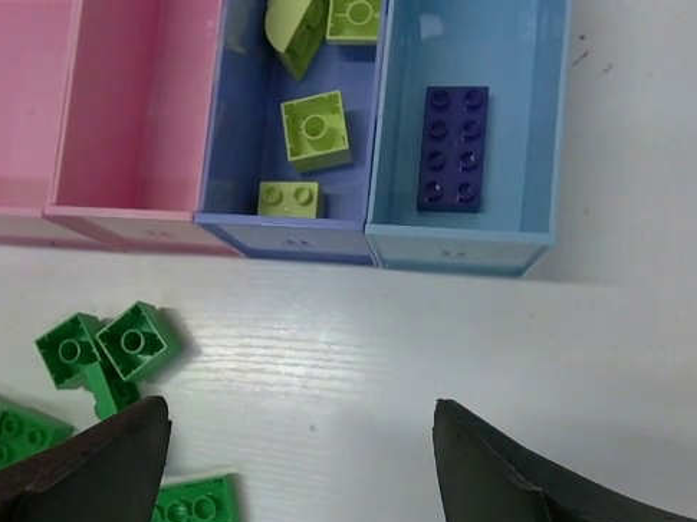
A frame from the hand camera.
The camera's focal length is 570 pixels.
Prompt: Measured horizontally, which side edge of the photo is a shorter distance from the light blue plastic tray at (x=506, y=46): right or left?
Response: right

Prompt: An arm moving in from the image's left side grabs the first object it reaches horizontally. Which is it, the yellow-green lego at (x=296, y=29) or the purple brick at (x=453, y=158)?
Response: the yellow-green lego

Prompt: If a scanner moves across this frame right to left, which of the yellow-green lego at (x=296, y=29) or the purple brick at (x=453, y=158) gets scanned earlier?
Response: the purple brick

